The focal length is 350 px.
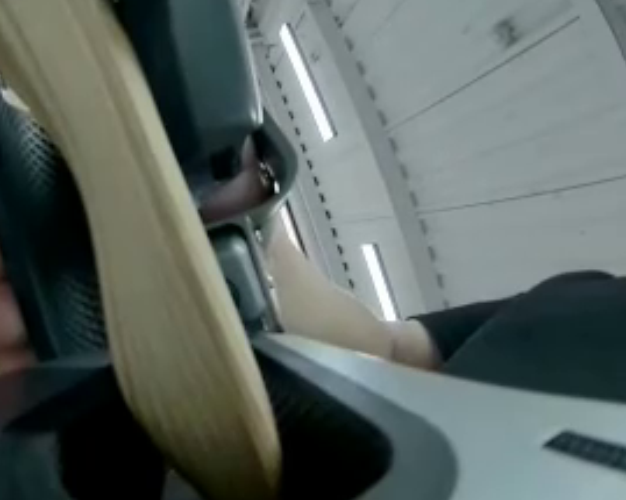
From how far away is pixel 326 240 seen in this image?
4.446 metres

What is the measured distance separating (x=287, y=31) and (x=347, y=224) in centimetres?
214.4

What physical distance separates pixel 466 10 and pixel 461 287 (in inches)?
76.92

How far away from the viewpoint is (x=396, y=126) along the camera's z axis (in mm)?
2766

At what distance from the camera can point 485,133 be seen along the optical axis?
81.48 inches

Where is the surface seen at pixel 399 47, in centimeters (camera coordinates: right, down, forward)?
(69.1, -141.3, 232.4)

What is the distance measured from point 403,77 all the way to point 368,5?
2.075 feet

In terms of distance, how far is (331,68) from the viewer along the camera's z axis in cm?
305.4

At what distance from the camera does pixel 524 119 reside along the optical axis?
1.796m

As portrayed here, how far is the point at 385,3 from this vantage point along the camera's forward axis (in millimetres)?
2199

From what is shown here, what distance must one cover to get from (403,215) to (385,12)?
1.575m

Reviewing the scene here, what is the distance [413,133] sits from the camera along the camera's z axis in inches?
103.64

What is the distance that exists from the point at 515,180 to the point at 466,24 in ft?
3.071

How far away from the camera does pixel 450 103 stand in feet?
7.186

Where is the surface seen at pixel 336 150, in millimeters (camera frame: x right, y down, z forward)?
(267, -1025, 3619)

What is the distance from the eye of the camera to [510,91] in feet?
5.853

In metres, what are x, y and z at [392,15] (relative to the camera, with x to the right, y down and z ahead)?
(0.653, -1.618, 2.207)
